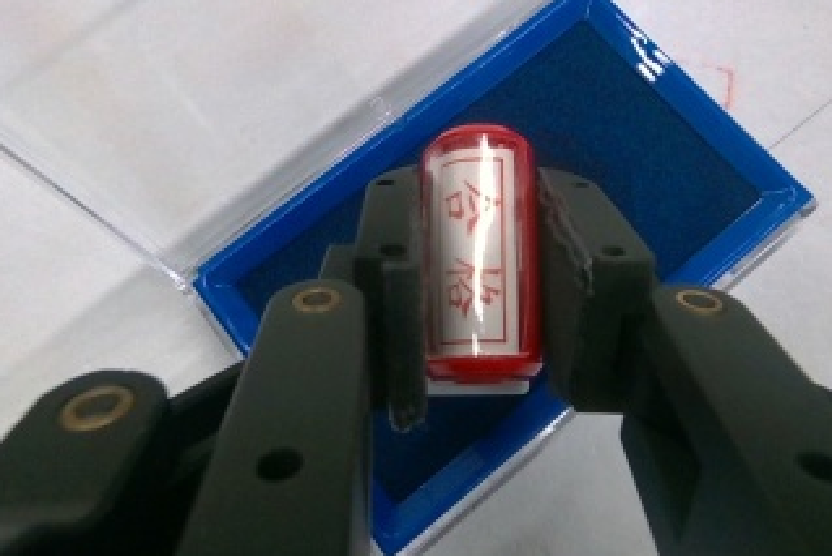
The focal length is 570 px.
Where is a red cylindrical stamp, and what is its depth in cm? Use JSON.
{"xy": [478, 160], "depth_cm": 10.5}
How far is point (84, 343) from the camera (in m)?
0.15
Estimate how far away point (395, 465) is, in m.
0.13
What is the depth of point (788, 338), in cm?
14.6
